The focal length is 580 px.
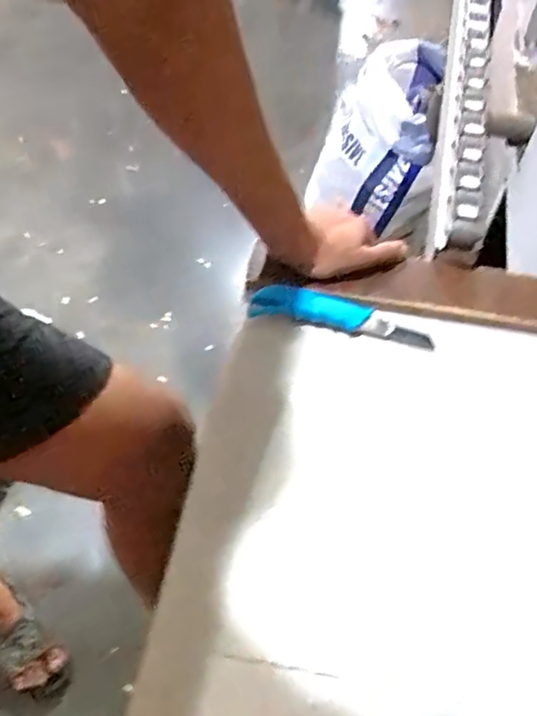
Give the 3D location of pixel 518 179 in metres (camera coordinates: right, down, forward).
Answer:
(0.478, -0.340, 1.073)

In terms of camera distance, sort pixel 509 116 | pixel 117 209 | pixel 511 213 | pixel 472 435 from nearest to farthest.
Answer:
pixel 472 435 < pixel 511 213 < pixel 509 116 < pixel 117 209

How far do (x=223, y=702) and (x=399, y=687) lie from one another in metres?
0.398

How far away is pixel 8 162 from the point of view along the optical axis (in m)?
1.952

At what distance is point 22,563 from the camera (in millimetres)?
1307

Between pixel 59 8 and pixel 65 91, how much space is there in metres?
0.325

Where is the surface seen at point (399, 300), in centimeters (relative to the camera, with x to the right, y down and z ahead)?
(14.1, -6.2, 61.1)

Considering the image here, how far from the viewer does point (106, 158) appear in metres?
1.937

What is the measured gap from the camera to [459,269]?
631 millimetres

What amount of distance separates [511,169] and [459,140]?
52.2 centimetres

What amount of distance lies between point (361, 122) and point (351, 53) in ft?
4.768

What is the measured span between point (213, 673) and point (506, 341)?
1.453 feet

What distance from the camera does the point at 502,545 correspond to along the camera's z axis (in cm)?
74.7

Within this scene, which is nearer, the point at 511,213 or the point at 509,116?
the point at 511,213

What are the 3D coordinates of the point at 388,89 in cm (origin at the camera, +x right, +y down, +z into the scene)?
(27.4, -61.1, 129.3)

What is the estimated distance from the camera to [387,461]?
2.665 feet

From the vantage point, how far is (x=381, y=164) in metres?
1.348

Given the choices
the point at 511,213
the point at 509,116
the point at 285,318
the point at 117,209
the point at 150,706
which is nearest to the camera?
the point at 150,706

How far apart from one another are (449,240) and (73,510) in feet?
3.705

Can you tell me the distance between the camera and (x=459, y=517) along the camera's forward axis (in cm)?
78.4

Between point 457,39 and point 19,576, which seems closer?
point 457,39

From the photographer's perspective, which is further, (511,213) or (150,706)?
(511,213)

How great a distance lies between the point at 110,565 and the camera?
133.8cm
